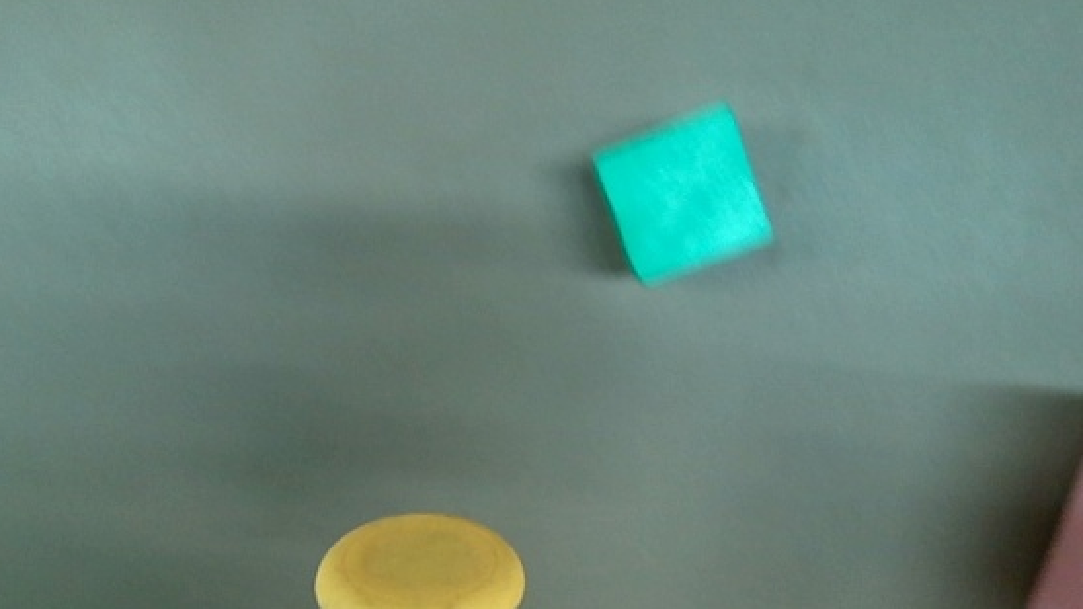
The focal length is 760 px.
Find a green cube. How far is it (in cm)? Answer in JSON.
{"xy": [678, 182], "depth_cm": 26.5}
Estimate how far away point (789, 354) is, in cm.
32.2
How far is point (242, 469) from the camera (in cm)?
36.9
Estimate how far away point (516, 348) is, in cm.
33.7
